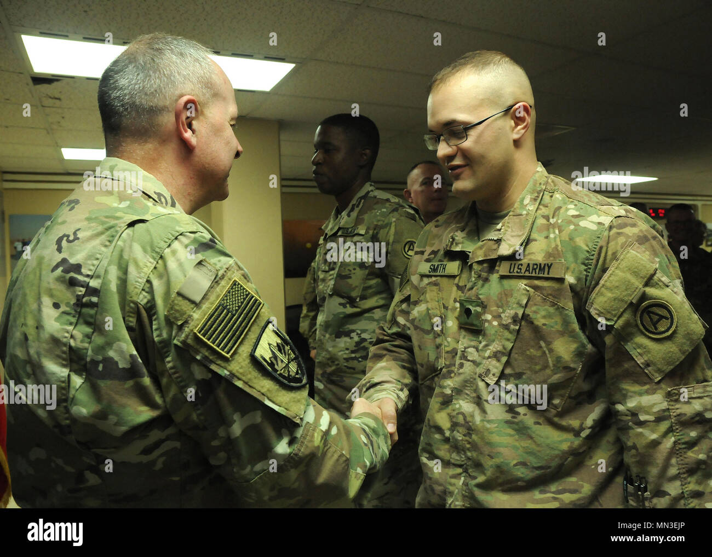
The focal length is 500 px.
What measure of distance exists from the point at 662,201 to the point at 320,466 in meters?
11.5

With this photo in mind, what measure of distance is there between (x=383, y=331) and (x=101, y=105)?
0.95m

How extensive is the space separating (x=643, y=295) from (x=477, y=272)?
365 mm

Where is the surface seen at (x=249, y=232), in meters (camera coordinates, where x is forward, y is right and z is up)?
(4.20, -0.90, 0.39)

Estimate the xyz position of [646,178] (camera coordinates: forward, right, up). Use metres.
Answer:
(7.85, 4.57, 1.58)

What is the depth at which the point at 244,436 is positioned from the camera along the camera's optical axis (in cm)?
80

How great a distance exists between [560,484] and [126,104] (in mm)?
1206

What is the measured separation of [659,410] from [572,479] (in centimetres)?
24

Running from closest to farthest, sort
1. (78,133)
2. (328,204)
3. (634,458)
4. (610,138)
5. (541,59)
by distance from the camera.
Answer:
1. (634,458)
2. (541,59)
3. (78,133)
4. (610,138)
5. (328,204)

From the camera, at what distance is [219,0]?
2291 millimetres

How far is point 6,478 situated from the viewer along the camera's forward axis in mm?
1631

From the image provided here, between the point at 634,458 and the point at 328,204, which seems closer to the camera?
the point at 634,458

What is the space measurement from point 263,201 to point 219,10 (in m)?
1.96

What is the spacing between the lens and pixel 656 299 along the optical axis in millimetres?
1021

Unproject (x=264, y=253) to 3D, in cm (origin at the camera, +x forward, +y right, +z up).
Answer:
(424, -78, 22)

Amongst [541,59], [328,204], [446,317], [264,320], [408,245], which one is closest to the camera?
[264,320]

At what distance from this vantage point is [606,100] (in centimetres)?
388

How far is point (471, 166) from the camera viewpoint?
1.25 metres

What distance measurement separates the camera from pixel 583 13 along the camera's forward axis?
2.52 metres

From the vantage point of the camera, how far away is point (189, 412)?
0.79 metres

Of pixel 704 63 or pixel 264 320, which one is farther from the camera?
pixel 704 63

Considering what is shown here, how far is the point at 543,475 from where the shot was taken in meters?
1.10
